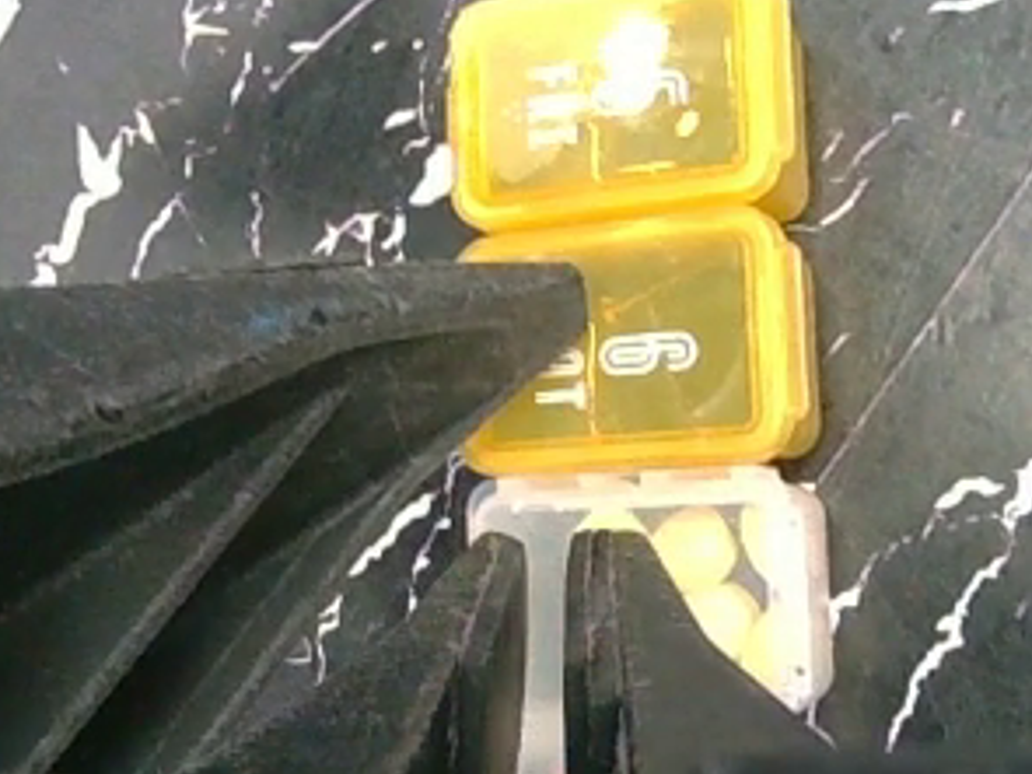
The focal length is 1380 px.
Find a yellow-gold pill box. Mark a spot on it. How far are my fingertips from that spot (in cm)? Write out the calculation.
Where the fingertips would meet: pixel (546, 557), depth ≈ 14.9 cm
Yellow-gold pill box: pixel (631, 92), depth ≈ 15.8 cm
Forward = object depth − fingertip depth = 15.8 − 14.9 = 0.9 cm
Right of the fingertips ≈ 0.9 cm
Down from the fingertips ≈ -5.2 cm
Straight-line distance = √(forward² + right² + down²) = √(0.9² + 0.9² + (-5.2)²) = 5.4 cm
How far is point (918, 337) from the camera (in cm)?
16.8
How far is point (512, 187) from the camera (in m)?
0.162
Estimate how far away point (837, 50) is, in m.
0.175
